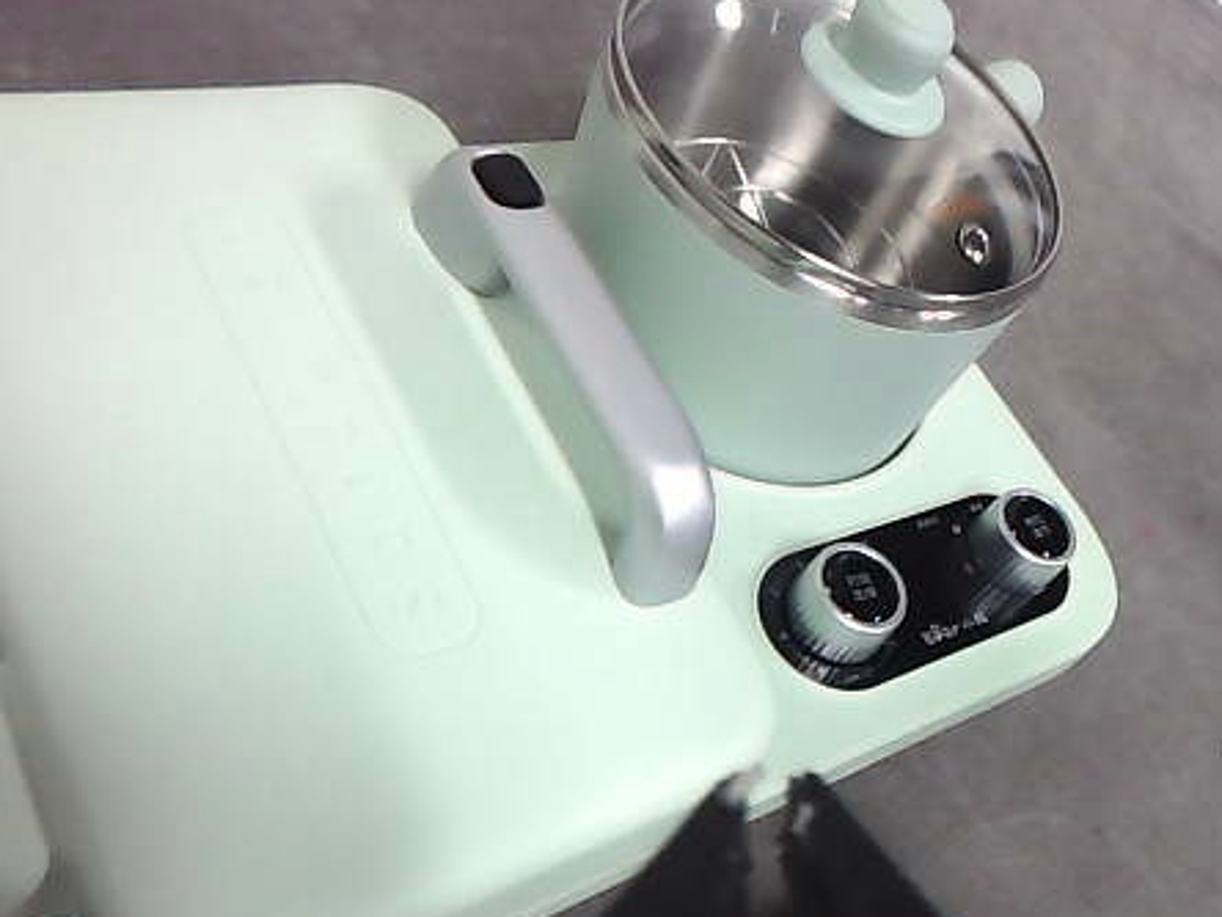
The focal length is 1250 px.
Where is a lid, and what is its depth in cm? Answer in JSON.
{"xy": [813, 114], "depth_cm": 38.8}
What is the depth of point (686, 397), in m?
0.39
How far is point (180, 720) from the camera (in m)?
0.26
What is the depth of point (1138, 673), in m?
0.52
